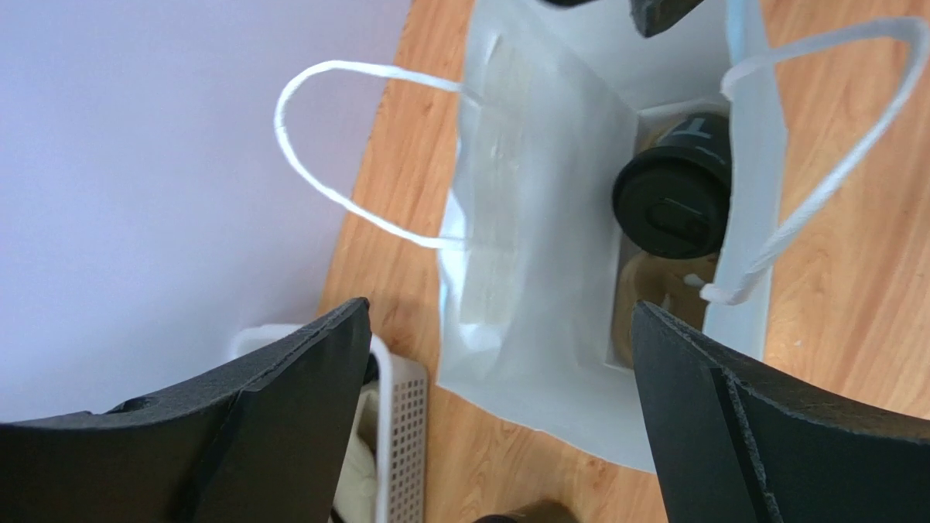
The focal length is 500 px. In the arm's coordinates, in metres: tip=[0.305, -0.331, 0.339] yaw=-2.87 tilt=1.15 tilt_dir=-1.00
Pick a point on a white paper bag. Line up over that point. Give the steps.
White paper bag: pixel (572, 84)
Where the gripper would land: (716, 333)
Error right in the image ≈ -0.041 m
Error up in the image ≈ 0.150 m
Image right, in the arm's axes = (cos(yaw), sin(yaw)) = (cos(-2.87), sin(-2.87)) = (-0.963, -0.268)
Image up, in the arm's axes = (-sin(yaw), cos(yaw)) = (0.268, -0.963)
Move = error right · image right + error up · image up = -0.041 · (-0.963, -0.268) + 0.150 · (0.268, -0.963) = (0.080, -0.133) m
New position = tip + move = (0.305, -0.331) + (0.080, -0.133) = (0.385, -0.464) m
Length of the move = √(0.080² + (-0.133)²) = 0.155 m
Lined up before the move (within 0.02 m)? 0.155 ≥ 0.02, so no
